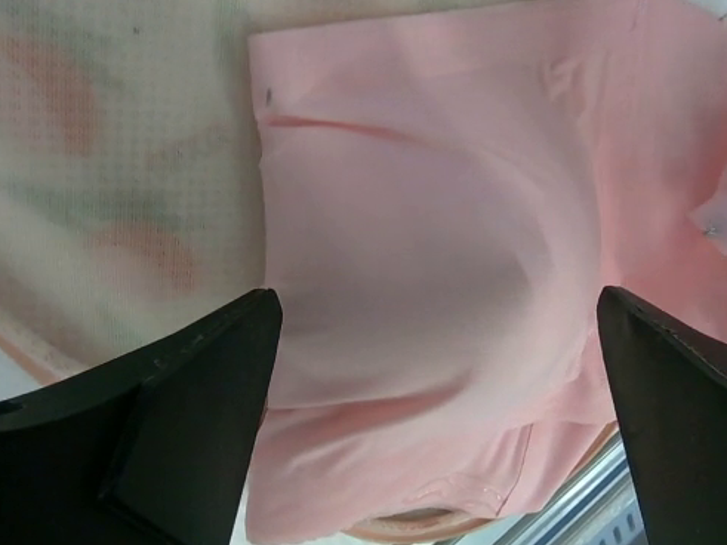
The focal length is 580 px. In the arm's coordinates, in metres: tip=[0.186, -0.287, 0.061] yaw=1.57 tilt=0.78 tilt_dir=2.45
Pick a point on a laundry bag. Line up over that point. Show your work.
Laundry bag: at (85, 95)
Where the gripper would land: (400, 278)
Offset right in the picture ≈ -0.070 m
Offset up in the picture ≈ 0.053 m
Picture right, in the arm's axes = (cos(yaw), sin(yaw)) = (cos(1.57), sin(1.57)) = (0.001, 1.000)
Picture up, in the arm's axes = (-sin(yaw), cos(yaw)) = (-1.000, 0.001)
Move = offset right × picture right + offset up × picture up = -0.070 × (0.001, 1.000) + 0.053 × (-1.000, 0.001) = (-0.053, -0.070) m
New position = tip + move = (0.186, -0.287) + (-0.053, -0.070) = (0.133, -0.357) m
Distance to move = √((-0.053)² + (-0.070)²) = 0.088 m
Lined up before the move (within 0.02 m)? 0.088 ≥ 0.02, so no
